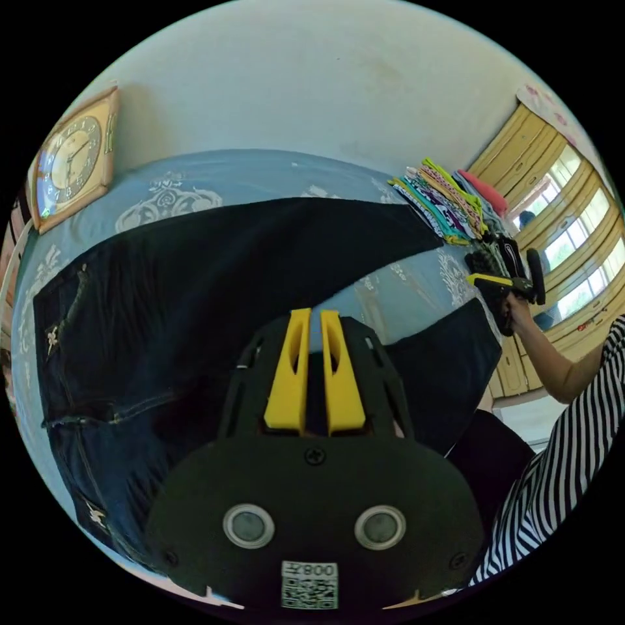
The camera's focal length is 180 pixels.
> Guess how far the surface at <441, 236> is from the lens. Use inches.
Around 21.2 in.
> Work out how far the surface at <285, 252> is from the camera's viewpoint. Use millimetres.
Depth: 271 mm.
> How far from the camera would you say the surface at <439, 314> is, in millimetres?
I'd say 346 mm.
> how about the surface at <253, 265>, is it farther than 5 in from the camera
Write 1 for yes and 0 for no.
1
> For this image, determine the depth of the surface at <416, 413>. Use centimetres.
Maybe 22.4 cm.
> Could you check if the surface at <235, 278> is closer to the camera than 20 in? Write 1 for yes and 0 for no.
1
